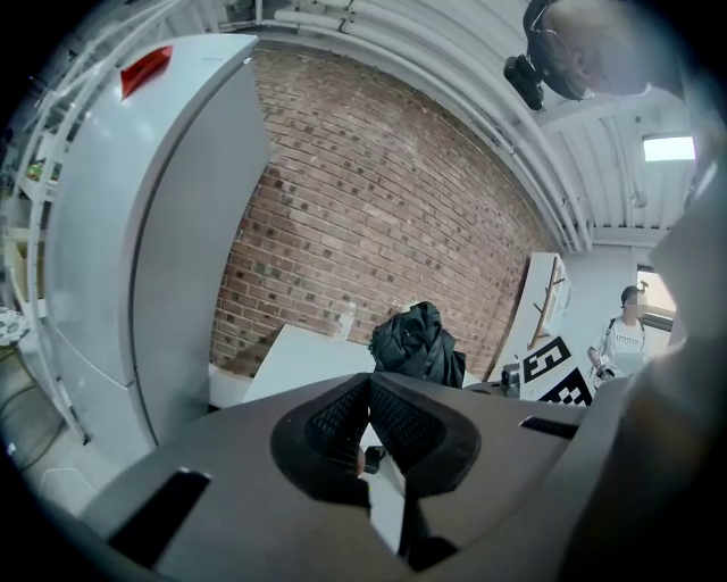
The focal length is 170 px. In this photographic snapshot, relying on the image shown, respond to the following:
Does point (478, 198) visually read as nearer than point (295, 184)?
No

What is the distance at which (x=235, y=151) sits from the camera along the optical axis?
14.11 inches

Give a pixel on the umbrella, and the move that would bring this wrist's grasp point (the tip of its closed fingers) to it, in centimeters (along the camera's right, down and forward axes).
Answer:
[418,341], offset (4.4, -0.3, 5.3)

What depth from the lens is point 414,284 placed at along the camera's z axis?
3.172 feet

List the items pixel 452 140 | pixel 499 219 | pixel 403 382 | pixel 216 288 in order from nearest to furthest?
1. pixel 403 382
2. pixel 216 288
3. pixel 452 140
4. pixel 499 219

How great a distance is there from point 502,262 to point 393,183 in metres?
1.093

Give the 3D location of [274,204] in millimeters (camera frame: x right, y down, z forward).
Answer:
(-424, -404, 694)

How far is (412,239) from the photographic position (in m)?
0.920

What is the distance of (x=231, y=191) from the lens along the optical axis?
45.0 centimetres

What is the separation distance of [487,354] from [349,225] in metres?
1.565

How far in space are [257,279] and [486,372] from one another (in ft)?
6.490

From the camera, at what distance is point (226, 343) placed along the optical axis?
28.34 inches

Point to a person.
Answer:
(623,330)

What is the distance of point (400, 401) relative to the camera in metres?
0.077

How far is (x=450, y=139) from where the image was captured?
89.2 centimetres

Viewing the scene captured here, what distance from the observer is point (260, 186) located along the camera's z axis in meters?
0.660

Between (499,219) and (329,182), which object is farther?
(499,219)

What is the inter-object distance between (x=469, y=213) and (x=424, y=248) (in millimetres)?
476

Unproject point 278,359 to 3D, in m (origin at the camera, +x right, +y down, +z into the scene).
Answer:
(-0.283, 0.224, 0.504)
